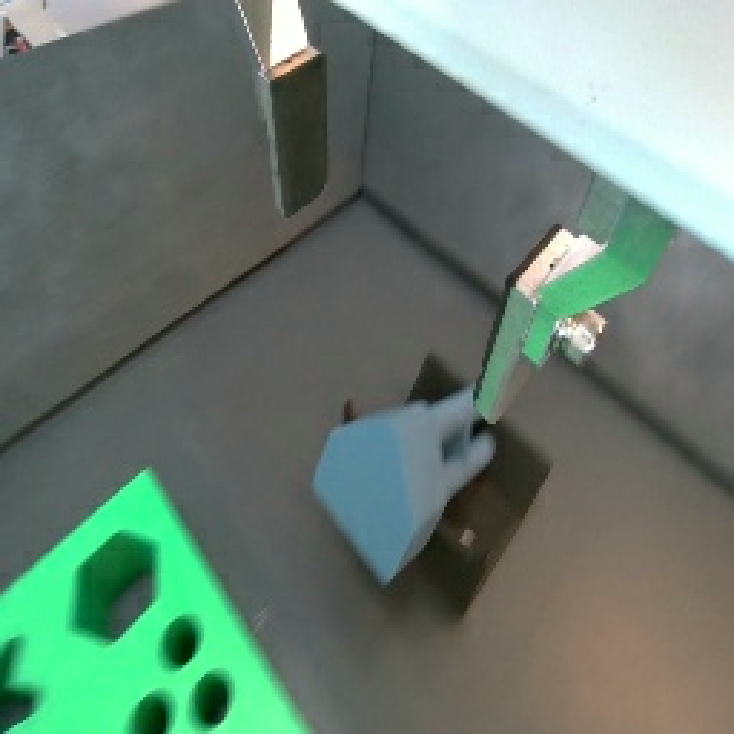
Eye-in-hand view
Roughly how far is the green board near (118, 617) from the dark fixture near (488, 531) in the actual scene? about 26.8 centimeters
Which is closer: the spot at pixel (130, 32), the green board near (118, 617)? the green board near (118, 617)
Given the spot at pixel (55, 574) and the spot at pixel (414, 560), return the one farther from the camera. the spot at pixel (414, 560)
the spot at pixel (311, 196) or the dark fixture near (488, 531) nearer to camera the spot at pixel (311, 196)
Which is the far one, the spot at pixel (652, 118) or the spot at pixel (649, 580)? the spot at pixel (649, 580)
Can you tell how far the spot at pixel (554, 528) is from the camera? about 35.0 centimeters
